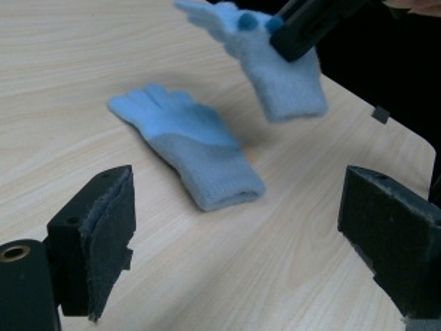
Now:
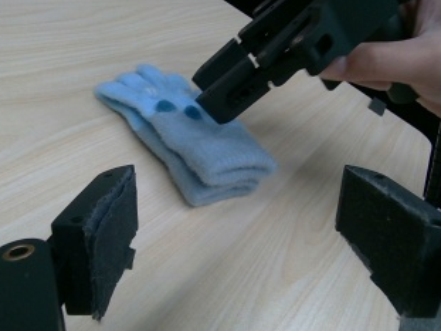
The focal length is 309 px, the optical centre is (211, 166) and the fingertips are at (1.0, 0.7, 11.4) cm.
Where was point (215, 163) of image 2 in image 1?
[221, 169]
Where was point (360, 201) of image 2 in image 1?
[363, 201]
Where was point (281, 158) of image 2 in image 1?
[287, 165]
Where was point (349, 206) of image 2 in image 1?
[352, 207]
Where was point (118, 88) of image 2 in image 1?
[127, 103]
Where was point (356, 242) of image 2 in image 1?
[359, 243]
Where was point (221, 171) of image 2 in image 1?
[228, 175]
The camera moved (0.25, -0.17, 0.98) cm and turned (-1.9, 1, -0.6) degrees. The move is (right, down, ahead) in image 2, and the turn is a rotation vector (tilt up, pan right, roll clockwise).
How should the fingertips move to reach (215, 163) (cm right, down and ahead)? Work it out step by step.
Same point in image 1: (221, 169)
Lens distortion: small
Without the rotation = (221, 169) rotated by (1.9, -1, 0.6) degrees = (216, 159)
Parallax in y = 159 - 163 = -4 px, too small to triangulate
Depth ~ 17.9 cm
Right of the camera = (x - centre x) * depth / focal length = (215 - 211) * 17.9 / 309 = 0.2 cm
Down from the camera = (y - centre y) * depth / focal length = (163 - 166) * 17.9 / 309 = -0.2 cm
Offset = (right, down, depth) - fingertips = (0.2, -0.2, 17.9) - (1.0, 0.7, 11.4) = (-0.8, -0.9, 6.5) cm
If I closed now, would that point be between the fingertips? no
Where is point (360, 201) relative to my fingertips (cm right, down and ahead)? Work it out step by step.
Same point in image 1: (363, 201)
Lens distortion: small
Without the rotation = (363, 201) rotated by (1.9, -1, 0.6) degrees = (356, 192)
Parallax in y = 192 - 201 = -9 px, too small to triangulate
Depth ~ 8.9 cm
Right of the camera = (x - centre x) * depth / focal length = (360 - 211) * 8.9 / 309 = 4.3 cm
Down from the camera = (y - centre y) * depth / focal length = (201 - 166) * 8.9 / 309 = 1.0 cm
Offset = (right, down, depth) - fingertips = (4.3, 1.0, 8.9) - (1.0, 0.7, 11.4) = (3.3, 0.3, -2.5) cm
If I closed now, would that point be between the fingertips? maybe
